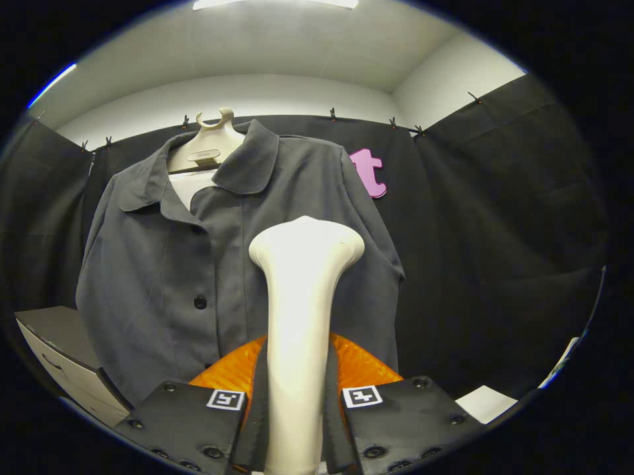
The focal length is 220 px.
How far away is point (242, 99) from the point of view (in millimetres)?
1383

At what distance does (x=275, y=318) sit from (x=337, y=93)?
2.254 m

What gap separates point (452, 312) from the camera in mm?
800

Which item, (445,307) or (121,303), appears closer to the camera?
(121,303)

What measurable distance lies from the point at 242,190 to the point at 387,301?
0.216 metres

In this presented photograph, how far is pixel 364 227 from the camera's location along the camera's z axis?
0.233 meters

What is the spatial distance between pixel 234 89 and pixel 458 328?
8.210 feet

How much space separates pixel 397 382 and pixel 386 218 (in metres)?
0.919

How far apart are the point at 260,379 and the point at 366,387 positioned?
0.160 feet

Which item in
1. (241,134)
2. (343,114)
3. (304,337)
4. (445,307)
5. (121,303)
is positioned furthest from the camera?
(343,114)

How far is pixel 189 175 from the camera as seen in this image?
0.248 m

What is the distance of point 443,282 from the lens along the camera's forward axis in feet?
2.892

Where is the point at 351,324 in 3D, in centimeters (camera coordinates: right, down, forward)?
(3.8, 10.4, 21.0)

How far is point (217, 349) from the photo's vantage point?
18.9 centimetres

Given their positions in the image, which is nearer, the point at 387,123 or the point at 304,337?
the point at 304,337

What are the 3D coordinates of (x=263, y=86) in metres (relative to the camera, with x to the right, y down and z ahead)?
(-0.438, -1.597, 1.465)

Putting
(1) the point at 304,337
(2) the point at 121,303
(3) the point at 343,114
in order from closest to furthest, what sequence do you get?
(1) the point at 304,337
(2) the point at 121,303
(3) the point at 343,114

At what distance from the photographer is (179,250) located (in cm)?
21.1

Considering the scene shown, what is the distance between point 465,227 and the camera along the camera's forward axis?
828 millimetres

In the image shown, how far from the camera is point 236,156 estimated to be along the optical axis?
0.241 m

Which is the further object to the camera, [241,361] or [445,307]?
[445,307]

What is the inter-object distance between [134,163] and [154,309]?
3.842ft

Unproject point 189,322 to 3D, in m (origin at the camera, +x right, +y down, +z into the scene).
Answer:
(-0.139, 0.109, 0.192)
